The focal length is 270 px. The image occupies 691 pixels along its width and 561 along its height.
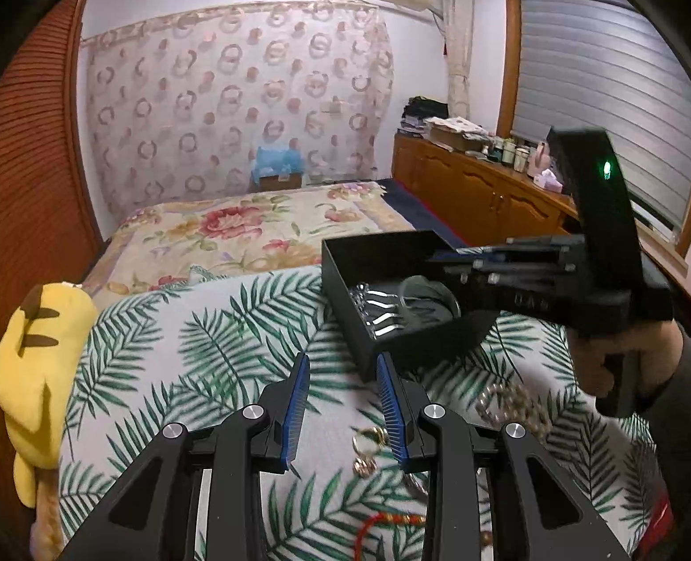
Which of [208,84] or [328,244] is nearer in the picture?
[328,244]

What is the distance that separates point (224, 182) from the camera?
178.3 cm

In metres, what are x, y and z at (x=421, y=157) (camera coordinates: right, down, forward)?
(0.567, -0.922, 1.831)

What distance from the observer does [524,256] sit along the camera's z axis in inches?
6.57

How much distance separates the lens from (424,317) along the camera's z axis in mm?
245

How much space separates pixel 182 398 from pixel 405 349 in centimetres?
17.9

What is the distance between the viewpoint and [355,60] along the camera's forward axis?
154.0 cm

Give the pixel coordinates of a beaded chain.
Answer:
(512, 407)

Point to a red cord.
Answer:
(384, 516)

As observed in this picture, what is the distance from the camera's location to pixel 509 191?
3.993 ft

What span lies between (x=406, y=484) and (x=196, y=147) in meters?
2.075

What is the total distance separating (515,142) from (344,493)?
2.167 m

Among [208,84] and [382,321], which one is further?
[208,84]

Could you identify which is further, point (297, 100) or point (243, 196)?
point (297, 100)

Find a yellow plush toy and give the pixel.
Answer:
(35,345)

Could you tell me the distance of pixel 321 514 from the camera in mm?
121

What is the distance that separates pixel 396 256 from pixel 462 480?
10.06 inches

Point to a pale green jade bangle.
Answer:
[431,291]

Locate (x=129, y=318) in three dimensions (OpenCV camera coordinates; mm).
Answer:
(-239, 40, 230)

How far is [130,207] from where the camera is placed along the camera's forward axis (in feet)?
5.022

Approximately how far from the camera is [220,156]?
5.454 feet

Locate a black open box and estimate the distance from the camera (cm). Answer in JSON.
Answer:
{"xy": [380, 257], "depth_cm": 28.5}
